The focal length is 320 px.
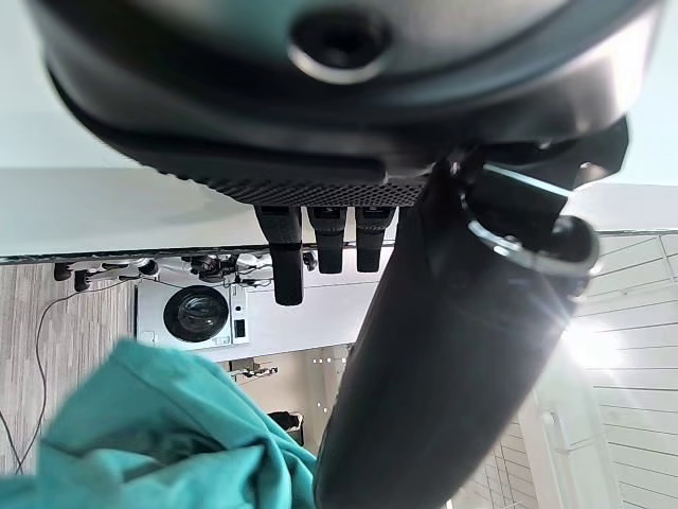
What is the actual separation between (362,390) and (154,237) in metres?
0.173

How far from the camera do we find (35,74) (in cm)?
12.2

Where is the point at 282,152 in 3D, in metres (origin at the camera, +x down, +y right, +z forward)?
(-0.023, -0.014, 0.064)

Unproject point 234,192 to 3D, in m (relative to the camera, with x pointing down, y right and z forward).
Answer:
(-0.019, -0.031, 0.084)

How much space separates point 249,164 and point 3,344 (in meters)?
1.347

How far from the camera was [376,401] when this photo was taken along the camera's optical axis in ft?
0.240

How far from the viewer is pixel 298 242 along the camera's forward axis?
159mm

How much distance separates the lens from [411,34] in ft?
0.147

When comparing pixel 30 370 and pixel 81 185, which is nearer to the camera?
pixel 81 185

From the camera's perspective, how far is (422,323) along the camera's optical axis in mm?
64

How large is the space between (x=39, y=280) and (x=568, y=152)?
4.954 feet

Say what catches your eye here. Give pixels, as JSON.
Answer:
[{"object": "teal cloth", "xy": [168, 424]}]

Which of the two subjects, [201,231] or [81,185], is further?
[201,231]

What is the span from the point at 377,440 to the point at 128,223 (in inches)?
6.89

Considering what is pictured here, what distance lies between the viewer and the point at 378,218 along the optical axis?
13.0 centimetres

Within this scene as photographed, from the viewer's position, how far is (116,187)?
0.149 m

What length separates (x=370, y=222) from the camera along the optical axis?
0.138 m
